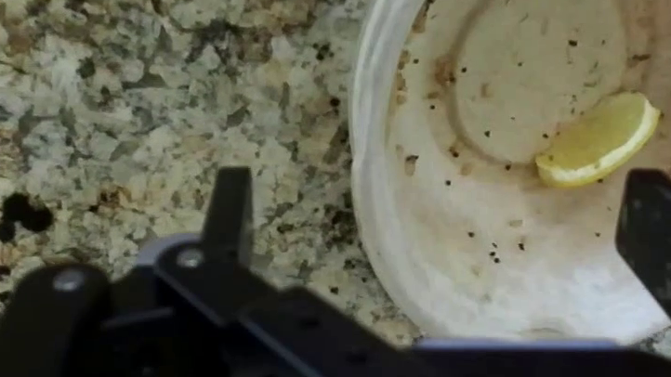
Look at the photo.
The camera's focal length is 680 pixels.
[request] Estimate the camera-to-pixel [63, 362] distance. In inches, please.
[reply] 3.6 inches.
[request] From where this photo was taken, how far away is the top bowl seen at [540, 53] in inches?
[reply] 11.0 inches.
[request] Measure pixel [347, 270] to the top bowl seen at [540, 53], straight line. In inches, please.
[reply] 5.5 inches.
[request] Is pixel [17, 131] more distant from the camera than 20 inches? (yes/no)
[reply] No.
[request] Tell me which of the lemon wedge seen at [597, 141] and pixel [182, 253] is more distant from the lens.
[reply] The lemon wedge seen at [597, 141].
